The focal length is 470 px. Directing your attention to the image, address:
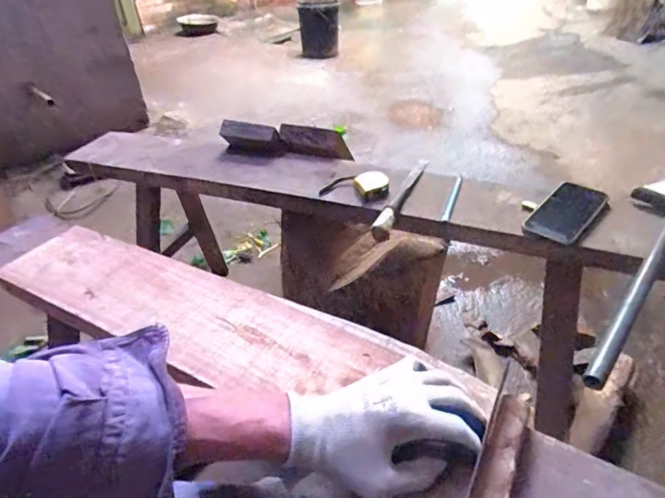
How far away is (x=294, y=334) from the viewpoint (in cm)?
52.9

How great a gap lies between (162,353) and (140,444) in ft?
0.233

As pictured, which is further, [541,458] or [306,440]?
[541,458]

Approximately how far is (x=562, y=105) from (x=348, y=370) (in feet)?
8.100

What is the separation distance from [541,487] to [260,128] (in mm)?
796

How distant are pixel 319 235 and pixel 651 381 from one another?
2.761 feet

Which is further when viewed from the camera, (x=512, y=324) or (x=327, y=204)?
(x=512, y=324)

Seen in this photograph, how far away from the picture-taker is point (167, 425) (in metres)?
0.330

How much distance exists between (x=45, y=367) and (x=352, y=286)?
65.5cm

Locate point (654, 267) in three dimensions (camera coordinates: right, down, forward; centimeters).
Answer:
(42.3, 2.5, 61.6)

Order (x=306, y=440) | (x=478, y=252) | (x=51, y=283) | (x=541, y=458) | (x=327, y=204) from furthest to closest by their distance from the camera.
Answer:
(x=478, y=252) → (x=327, y=204) → (x=51, y=283) → (x=541, y=458) → (x=306, y=440)

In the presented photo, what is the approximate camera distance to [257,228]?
1.659 m

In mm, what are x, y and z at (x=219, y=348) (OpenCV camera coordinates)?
(-124, 109, 516)

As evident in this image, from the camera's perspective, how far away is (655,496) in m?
0.395

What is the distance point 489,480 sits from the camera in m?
0.379

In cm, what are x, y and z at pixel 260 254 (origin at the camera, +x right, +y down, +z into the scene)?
(-22.8, 1.7, 147.8)

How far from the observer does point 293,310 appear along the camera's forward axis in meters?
0.560

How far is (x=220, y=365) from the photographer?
1.636 feet

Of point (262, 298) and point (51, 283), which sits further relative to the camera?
point (51, 283)

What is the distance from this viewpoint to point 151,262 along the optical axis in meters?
0.651

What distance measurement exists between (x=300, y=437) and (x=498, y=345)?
2.917 feet

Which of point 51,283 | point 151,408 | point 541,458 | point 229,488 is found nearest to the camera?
point 151,408

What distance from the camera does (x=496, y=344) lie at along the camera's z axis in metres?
1.150
